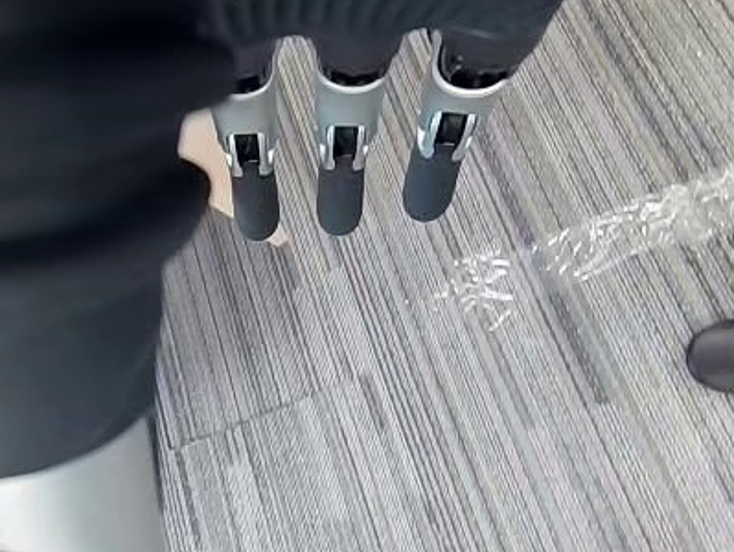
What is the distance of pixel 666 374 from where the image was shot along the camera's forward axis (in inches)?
21.30

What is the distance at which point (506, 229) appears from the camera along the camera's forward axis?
61.9 cm

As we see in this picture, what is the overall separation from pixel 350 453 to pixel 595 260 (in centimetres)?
31.3

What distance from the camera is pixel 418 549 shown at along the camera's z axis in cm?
56.2

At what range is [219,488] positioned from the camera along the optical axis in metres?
0.656

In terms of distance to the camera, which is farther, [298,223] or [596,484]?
[298,223]

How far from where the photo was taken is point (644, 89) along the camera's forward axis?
61.0 cm

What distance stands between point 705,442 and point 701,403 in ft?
0.109

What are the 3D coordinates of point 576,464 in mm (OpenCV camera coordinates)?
(193, 177, 542)

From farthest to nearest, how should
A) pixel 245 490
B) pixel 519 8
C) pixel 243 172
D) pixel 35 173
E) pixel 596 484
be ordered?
pixel 245 490, pixel 596 484, pixel 243 172, pixel 519 8, pixel 35 173

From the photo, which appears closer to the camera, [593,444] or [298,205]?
[593,444]

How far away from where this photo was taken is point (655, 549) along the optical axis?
50.5 centimetres

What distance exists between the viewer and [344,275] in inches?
26.27

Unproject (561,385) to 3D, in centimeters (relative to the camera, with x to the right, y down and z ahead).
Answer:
(18.3, 10.6, 56.3)

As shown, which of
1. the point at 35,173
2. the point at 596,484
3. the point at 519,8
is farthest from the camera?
the point at 596,484

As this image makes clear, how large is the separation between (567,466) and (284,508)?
30.5cm

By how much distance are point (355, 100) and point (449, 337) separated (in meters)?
0.478

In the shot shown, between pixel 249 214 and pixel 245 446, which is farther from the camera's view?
pixel 245 446

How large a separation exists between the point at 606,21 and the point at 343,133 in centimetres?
57.1

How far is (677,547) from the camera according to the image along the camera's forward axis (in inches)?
19.70

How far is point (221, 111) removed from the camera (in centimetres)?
14.2

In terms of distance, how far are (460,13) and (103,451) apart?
0.236 feet

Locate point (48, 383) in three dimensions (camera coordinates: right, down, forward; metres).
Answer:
(-0.030, 0.010, 0.049)
